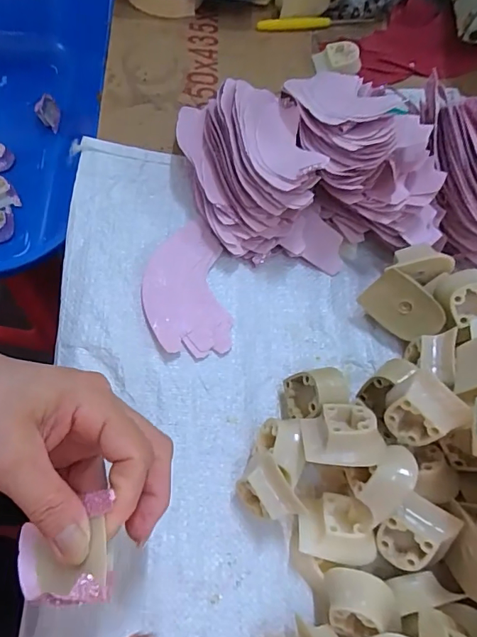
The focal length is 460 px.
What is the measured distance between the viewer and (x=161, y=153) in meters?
0.421

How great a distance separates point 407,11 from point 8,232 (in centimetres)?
54.3

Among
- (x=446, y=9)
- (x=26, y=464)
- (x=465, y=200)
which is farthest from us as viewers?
(x=446, y=9)

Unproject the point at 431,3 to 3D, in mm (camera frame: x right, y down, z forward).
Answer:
(195, -335, 531)

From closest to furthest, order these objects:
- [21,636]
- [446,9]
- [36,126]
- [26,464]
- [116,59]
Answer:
[26,464] < [21,636] < [116,59] < [446,9] < [36,126]

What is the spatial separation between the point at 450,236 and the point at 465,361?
11.2 cm

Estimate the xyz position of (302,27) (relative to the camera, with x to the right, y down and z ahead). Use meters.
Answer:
(0.062, -0.321, 0.522)

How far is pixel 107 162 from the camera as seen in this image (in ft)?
1.334

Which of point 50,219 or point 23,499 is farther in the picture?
point 50,219

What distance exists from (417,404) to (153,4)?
0.471 m

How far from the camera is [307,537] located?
307 millimetres

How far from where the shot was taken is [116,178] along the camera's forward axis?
0.405m

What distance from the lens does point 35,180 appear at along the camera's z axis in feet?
2.059

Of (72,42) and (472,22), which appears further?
(72,42)

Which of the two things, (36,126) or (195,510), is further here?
(36,126)

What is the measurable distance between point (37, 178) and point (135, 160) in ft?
0.987

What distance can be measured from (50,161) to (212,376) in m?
0.470

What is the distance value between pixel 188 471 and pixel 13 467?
0.537 feet

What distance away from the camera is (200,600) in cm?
30.5

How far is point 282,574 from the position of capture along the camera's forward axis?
0.323 metres

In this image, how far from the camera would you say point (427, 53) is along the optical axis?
521 mm

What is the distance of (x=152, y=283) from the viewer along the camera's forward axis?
373 millimetres

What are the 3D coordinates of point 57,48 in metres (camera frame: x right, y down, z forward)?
(-0.308, -0.453, 0.715)
